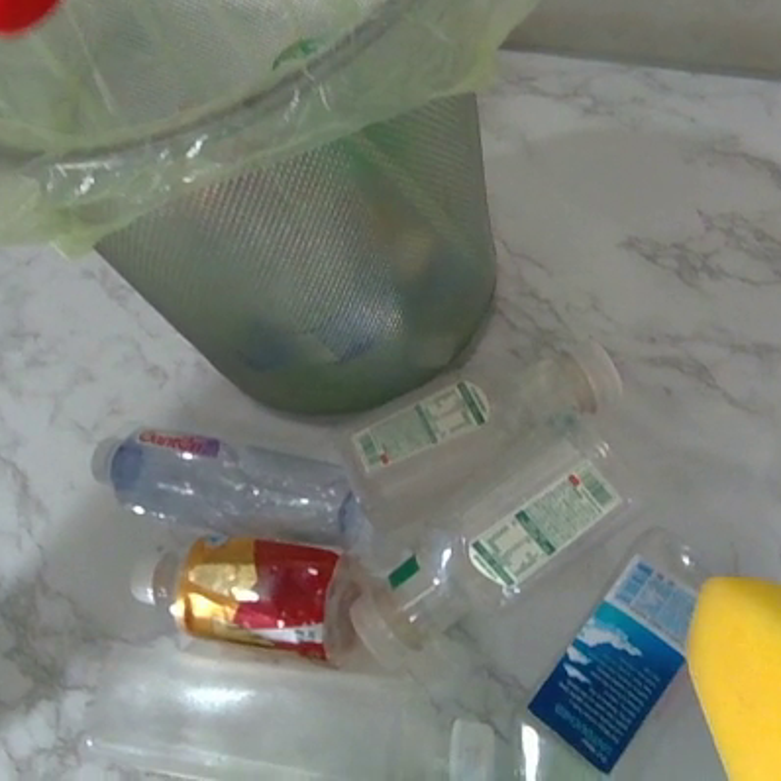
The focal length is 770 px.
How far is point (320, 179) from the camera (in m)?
0.318
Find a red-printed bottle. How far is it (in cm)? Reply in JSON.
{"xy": [260, 593], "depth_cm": 40.8}
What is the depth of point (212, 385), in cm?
56.5
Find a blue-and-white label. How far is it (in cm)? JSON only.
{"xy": [626, 654], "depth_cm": 34.1}
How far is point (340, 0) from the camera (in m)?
0.489
